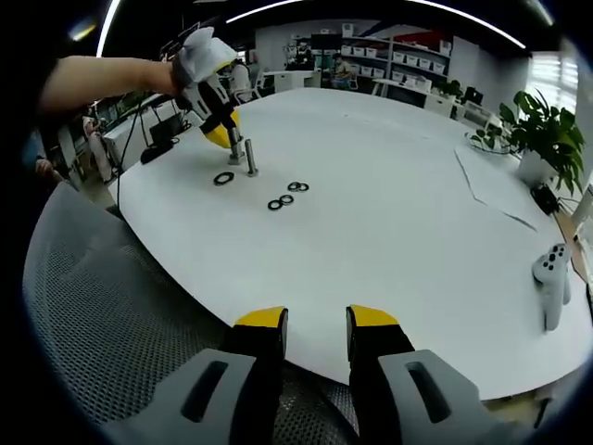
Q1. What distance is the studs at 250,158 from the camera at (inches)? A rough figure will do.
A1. About 11 inches.

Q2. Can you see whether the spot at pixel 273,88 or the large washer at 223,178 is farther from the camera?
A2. The spot at pixel 273,88 is the more distant one.

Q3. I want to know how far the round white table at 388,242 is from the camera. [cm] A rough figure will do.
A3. 20 centimetres.

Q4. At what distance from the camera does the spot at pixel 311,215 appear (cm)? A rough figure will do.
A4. I'd say 23 centimetres.

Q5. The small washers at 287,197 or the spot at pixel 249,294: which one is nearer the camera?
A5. Closer: the spot at pixel 249,294

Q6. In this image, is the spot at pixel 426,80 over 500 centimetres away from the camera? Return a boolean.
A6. False

